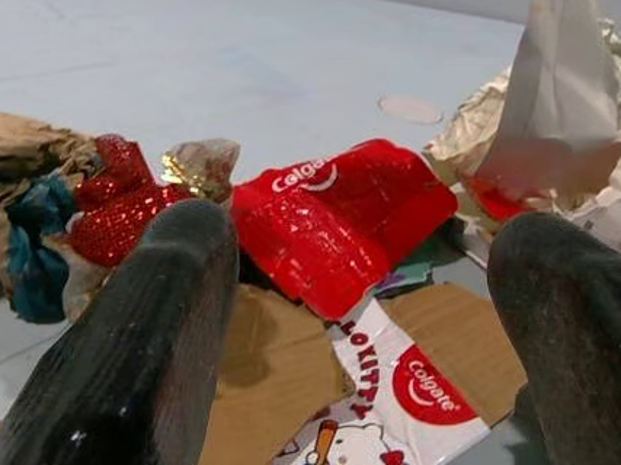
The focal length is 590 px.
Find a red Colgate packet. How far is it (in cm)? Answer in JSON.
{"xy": [323, 224], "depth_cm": 24.0}
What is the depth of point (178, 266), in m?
0.073
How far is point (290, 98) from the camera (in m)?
0.417
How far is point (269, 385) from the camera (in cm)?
18.0
